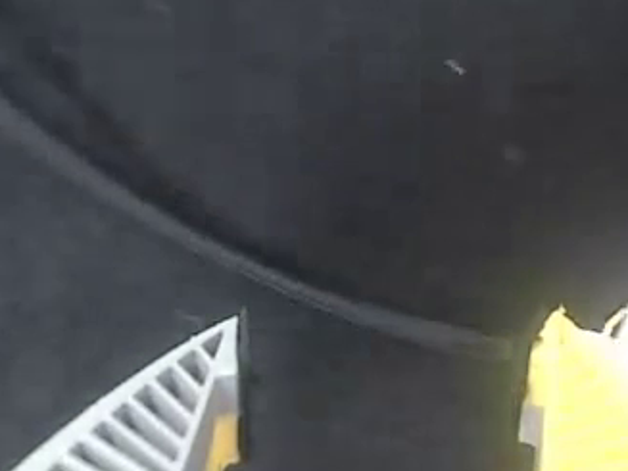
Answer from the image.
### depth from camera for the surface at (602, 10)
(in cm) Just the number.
13.5

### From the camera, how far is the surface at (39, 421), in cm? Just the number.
15.3

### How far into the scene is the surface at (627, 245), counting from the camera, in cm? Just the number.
14.5

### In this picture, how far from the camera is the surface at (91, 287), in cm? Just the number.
14.7

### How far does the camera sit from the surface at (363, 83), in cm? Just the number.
13.8

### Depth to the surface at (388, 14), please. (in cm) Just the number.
13.6

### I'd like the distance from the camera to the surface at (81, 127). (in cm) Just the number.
14.0

